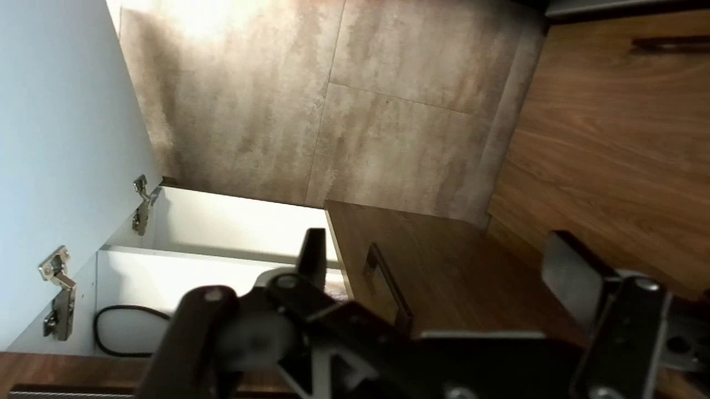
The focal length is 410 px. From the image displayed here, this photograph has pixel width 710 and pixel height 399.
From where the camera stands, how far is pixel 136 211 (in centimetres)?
75.5

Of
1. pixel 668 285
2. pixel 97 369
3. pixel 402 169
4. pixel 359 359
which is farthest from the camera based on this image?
pixel 402 169

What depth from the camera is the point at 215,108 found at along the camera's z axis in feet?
3.13

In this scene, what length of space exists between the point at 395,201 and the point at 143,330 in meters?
0.67

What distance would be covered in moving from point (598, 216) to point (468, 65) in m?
0.51

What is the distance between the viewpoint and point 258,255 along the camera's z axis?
0.97 metres

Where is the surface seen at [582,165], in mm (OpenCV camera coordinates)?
(425, -67, 767)

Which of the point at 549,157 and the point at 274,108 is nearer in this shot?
the point at 549,157

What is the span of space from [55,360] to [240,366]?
0.37 meters

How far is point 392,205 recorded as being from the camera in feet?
3.67

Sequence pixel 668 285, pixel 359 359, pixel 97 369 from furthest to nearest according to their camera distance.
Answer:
pixel 668 285 > pixel 97 369 > pixel 359 359

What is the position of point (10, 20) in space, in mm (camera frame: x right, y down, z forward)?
(-329, -171, 387)

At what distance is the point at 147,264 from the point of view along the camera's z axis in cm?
62.9

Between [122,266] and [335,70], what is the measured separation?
624 millimetres

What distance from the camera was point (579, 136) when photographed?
30.94 inches

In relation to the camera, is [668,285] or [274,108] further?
[274,108]

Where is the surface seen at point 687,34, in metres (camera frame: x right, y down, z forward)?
(0.493, -0.250, 0.609)

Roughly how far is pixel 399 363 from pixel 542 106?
3.139 feet

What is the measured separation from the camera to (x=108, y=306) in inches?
25.13

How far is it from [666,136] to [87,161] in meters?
0.83

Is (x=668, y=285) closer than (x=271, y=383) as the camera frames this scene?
No

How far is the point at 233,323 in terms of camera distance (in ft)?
0.34

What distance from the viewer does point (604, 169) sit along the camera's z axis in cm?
71.7
